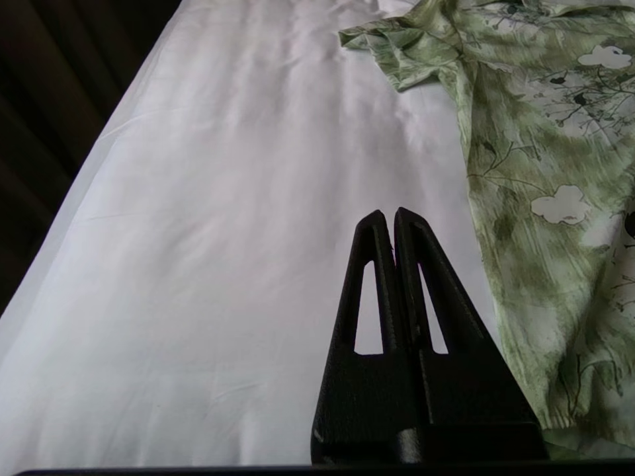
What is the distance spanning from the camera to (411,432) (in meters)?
0.069

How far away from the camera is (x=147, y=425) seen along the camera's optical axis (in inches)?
11.52

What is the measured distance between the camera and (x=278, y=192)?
1.302 ft

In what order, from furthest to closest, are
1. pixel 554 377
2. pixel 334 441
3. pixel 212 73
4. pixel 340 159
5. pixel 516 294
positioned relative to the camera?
pixel 212 73
pixel 340 159
pixel 516 294
pixel 554 377
pixel 334 441

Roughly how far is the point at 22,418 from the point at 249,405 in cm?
14.6

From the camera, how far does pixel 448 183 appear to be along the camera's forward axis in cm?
37.0

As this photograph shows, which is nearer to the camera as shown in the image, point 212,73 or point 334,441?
point 334,441

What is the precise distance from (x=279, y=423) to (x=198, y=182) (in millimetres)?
237

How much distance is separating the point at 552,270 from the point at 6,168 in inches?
48.34

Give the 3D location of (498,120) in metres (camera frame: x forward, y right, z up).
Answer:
(0.406, 0.176, 0.114)

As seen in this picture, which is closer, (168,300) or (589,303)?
(589,303)

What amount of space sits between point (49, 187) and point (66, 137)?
16.4 centimetres

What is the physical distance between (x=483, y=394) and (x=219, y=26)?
0.661m

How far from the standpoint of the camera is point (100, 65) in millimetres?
1392

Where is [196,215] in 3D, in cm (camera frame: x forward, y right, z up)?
(39.3, -10.6, 1.9)

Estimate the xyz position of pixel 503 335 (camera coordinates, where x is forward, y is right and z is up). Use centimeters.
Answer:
(26.5, 11.9, -6.2)

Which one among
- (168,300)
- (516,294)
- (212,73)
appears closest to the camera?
(516,294)

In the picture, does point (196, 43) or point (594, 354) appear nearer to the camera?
point (594, 354)

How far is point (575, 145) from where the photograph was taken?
14.41 inches

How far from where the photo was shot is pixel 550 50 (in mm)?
482

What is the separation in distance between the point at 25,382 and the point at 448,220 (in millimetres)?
327

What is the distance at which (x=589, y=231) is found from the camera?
0.976 feet

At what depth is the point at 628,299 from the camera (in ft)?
0.891
